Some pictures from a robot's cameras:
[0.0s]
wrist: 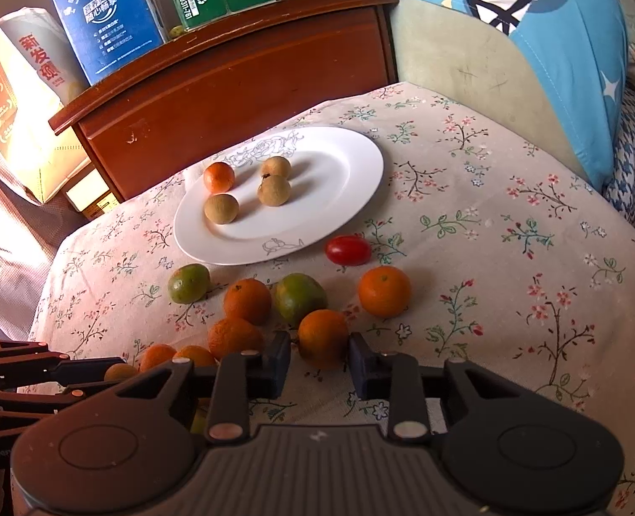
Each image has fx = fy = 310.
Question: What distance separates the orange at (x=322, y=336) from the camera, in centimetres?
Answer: 13.8 centimeters

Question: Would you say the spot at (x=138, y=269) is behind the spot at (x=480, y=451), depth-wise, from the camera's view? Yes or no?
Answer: yes

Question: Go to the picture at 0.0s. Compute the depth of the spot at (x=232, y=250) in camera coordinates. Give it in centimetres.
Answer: 23.6 centimeters

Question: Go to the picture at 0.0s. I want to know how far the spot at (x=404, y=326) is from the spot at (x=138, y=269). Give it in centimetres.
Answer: 24.7 centimeters

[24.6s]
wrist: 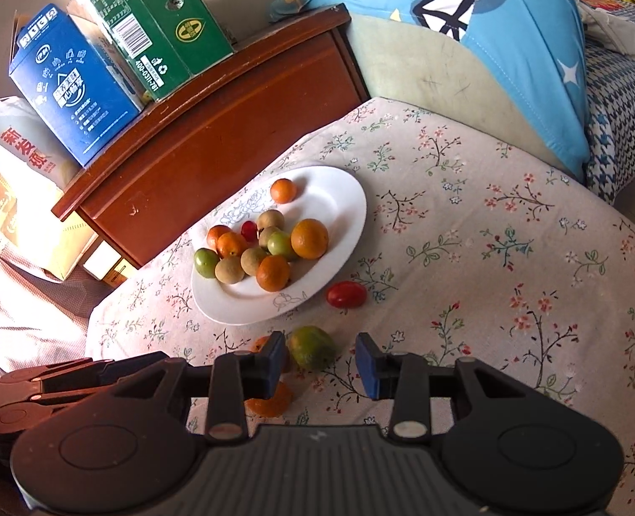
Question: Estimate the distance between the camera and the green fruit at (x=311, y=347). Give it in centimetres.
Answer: 20.2 centimeters

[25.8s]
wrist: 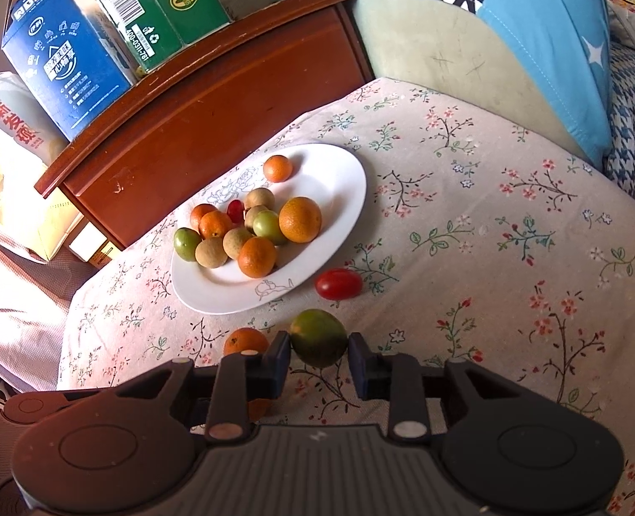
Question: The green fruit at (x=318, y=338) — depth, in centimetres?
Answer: 13.1 centimeters

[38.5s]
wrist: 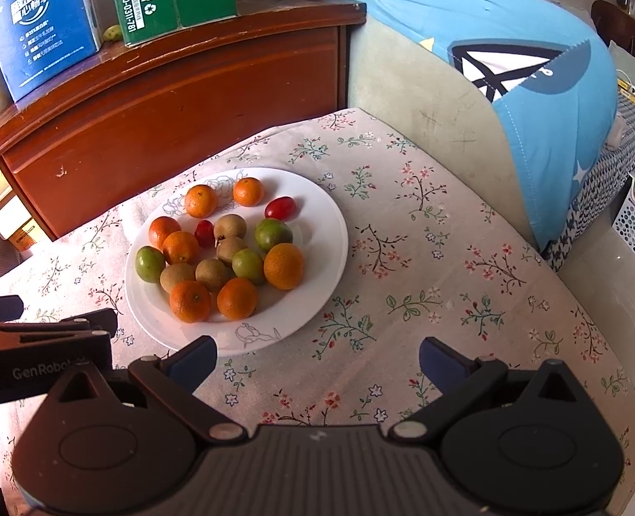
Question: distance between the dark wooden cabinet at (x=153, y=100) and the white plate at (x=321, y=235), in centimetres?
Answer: 23.3 centimeters

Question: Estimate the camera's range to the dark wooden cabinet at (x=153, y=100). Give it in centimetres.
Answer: 27.2 centimeters

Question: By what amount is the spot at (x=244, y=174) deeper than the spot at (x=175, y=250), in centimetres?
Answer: 7.9 centimeters

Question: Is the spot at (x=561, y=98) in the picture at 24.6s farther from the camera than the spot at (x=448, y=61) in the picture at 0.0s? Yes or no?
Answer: no

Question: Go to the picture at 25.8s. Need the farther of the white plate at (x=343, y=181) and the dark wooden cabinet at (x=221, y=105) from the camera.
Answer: the dark wooden cabinet

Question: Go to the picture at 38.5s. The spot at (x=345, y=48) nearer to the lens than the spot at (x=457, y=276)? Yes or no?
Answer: no

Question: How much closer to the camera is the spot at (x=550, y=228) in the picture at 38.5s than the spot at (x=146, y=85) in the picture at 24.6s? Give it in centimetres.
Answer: 5.3 centimeters

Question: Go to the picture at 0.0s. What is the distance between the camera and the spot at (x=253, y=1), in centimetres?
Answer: 26.4 centimeters

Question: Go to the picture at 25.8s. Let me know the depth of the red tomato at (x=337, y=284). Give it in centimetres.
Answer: 19.4 centimeters

